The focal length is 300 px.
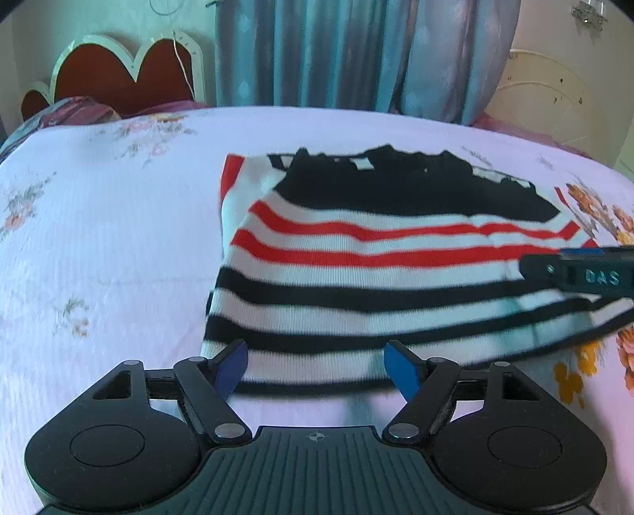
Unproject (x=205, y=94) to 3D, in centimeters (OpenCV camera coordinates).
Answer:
(-58.0, -93.7, 127.6)

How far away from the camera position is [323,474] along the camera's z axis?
0.05 metres

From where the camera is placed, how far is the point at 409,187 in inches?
12.04

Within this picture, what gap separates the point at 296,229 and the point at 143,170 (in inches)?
9.44

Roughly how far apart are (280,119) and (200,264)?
0.32 meters

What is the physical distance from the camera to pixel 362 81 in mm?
1271

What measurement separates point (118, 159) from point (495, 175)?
54.6cm

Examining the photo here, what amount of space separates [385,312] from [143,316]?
0.17m

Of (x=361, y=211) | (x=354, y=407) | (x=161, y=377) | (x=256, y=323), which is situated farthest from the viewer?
(x=361, y=211)

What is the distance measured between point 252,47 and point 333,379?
1512 millimetres

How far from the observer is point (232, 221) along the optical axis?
24.2 centimetres

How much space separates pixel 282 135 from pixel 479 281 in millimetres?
323

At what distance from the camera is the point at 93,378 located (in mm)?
149

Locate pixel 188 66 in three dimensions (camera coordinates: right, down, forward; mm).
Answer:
(-651, -1058, 1139)

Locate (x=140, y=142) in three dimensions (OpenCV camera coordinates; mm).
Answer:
(-268, -199, 363)

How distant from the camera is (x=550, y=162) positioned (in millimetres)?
463

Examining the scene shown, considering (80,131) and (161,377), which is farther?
(80,131)

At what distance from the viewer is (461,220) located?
0.844 ft

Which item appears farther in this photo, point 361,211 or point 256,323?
point 361,211

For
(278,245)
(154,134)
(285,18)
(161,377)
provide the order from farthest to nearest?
1. (285,18)
2. (154,134)
3. (278,245)
4. (161,377)

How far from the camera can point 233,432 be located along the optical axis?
60 mm

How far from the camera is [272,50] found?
1134mm

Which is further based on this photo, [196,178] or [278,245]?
[196,178]
